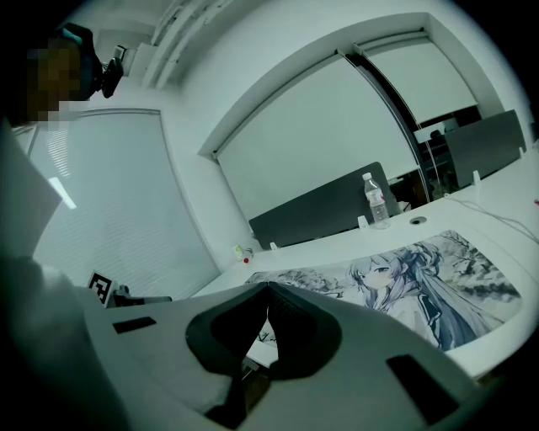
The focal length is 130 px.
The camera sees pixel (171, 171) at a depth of 32 inches.
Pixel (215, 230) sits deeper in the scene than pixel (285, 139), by 7 inches.
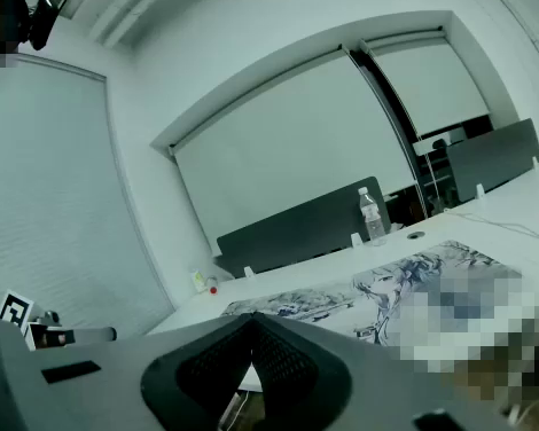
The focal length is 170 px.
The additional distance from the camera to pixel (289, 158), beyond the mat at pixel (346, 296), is 20 inches.
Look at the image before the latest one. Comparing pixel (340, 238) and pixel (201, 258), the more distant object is pixel (201, 258).
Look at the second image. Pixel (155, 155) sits 39 inches from the camera.
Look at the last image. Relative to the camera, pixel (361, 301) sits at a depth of 14 inches.
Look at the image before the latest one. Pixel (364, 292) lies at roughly 9 inches from the camera.
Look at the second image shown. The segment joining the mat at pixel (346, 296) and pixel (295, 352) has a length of 16 inches.
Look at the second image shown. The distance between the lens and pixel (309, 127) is 34 inches.
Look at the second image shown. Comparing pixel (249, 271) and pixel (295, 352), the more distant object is pixel (249, 271).
